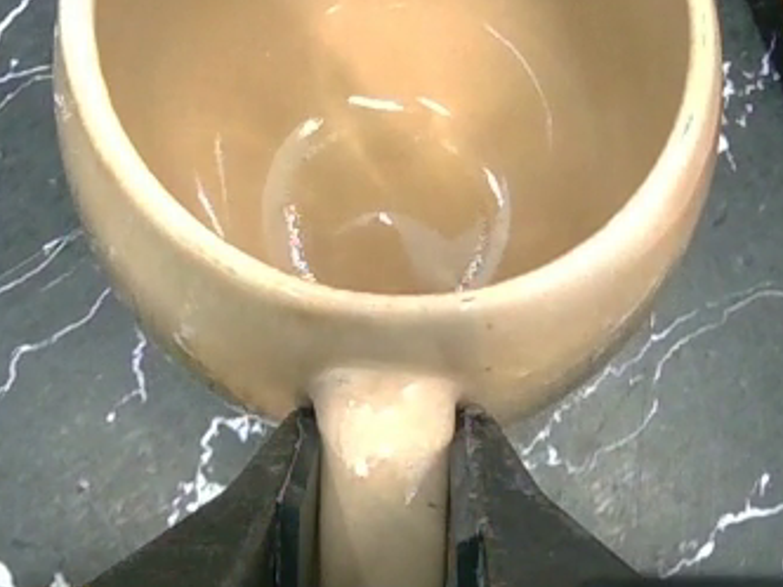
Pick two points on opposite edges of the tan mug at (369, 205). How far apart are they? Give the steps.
Real span: about 8.6 cm
Endpoints: (142, 321), (716, 31)
Span in pixels = sqrt((716 - 142)^2 + (321 - 31)^2) = 643 px
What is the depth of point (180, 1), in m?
0.150
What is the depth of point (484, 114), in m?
0.179
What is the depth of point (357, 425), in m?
0.128
